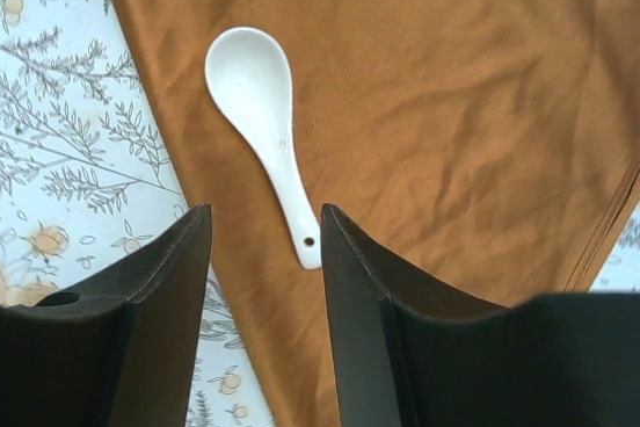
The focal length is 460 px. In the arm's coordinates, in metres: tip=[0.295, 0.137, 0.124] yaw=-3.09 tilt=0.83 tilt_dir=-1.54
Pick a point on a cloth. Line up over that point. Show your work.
Cloth: at (452, 13)
Spot straight below the gripper: (264, 182)
Error right in the picture ≈ 0.105 m
Error up in the picture ≈ 0.094 m
Picture right, in the arm's axes = (cos(yaw), sin(yaw)) = (cos(-3.09), sin(-3.09)) = (-0.999, -0.052)
Picture up, in the arm's axes = (-sin(yaw), cos(yaw)) = (0.052, -0.999)
Move = error right × picture right + error up × picture up = 0.105 × (-0.999, -0.052) + 0.094 × (0.052, -0.999) = (-0.100, -0.099) m
Goal = tip + move = (0.295, 0.137) + (-0.100, -0.099) = (0.195, 0.038) m
Length of the move = √((-0.100)² + (-0.099)²) = 0.141 m
Lined up before the move (within 0.02 m)? 0.141 ≥ 0.02, so no
